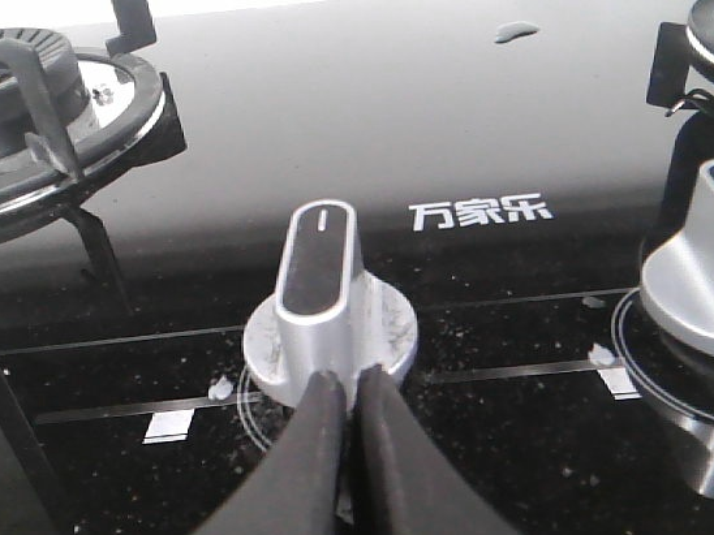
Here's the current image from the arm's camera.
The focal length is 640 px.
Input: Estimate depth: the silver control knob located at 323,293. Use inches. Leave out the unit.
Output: 5.6
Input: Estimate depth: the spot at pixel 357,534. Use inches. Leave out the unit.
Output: 4.0
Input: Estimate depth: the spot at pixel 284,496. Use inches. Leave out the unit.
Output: 2.9
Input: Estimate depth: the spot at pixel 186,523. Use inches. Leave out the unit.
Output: 5.8
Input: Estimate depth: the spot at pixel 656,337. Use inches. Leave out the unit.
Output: 6.9
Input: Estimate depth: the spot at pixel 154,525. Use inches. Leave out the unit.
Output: 5.9
